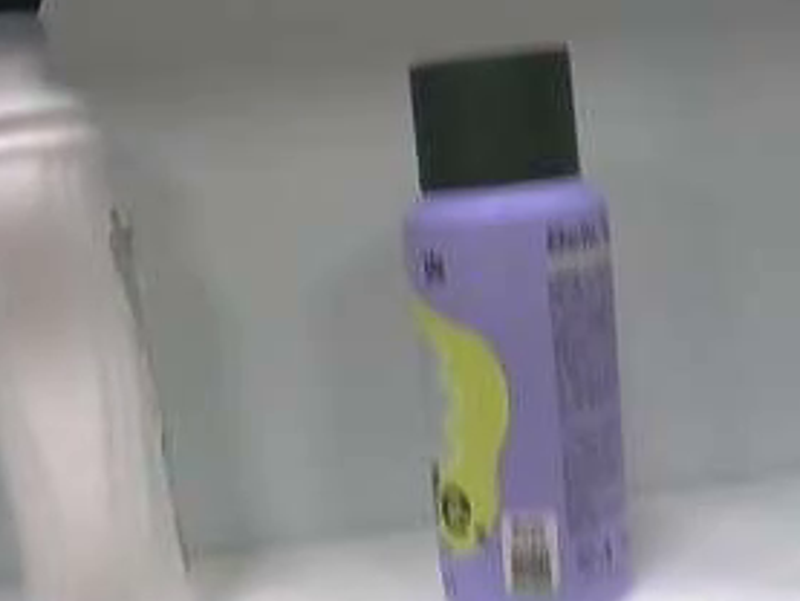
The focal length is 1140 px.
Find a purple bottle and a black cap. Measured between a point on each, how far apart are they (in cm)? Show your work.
Purple bottle: pixel (503, 232), depth ≈ 22.9 cm
Black cap: pixel (498, 117), depth ≈ 22.9 cm
Gap across the image ≈ 2.3 cm
Depth gap = 22.9 - 22.9 = 0.0 cm
Straight-line distance = sqrt(gap across the image^2 + depth gap^2) = sqrt(2.3^2 + 0.0^2) = 2.3 cm
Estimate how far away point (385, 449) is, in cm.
31.7
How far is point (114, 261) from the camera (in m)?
0.237
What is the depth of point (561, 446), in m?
0.241
